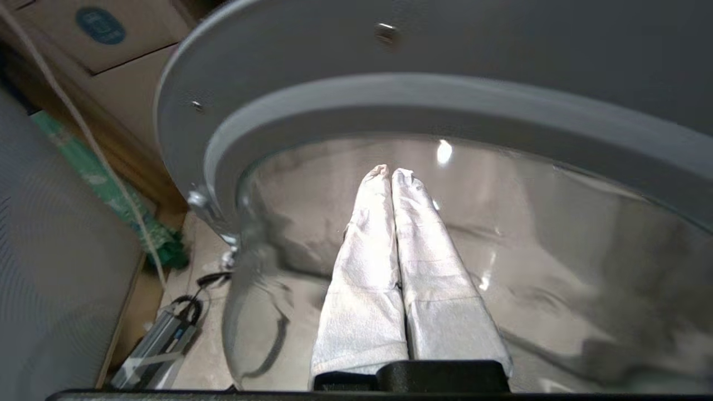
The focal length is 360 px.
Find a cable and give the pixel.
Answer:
[184, 311]

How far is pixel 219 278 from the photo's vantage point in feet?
3.514

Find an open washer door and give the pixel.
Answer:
(556, 234)
